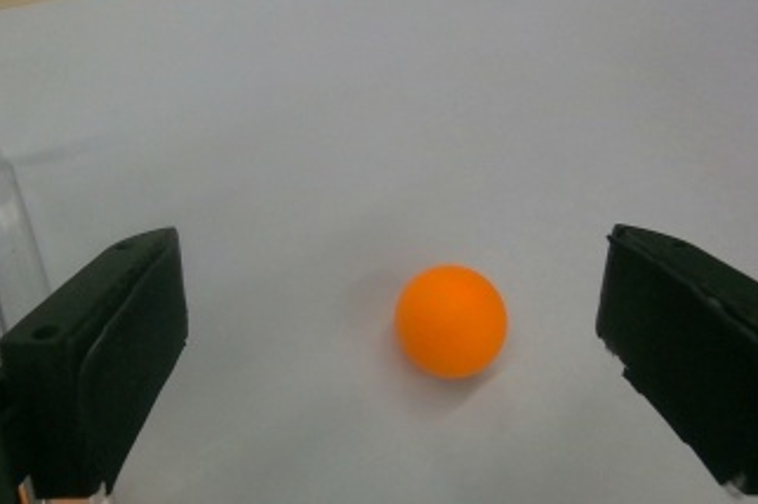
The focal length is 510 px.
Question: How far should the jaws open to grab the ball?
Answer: ~3.9 centimeters

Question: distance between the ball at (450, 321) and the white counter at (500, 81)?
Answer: ~18.0 centimeters

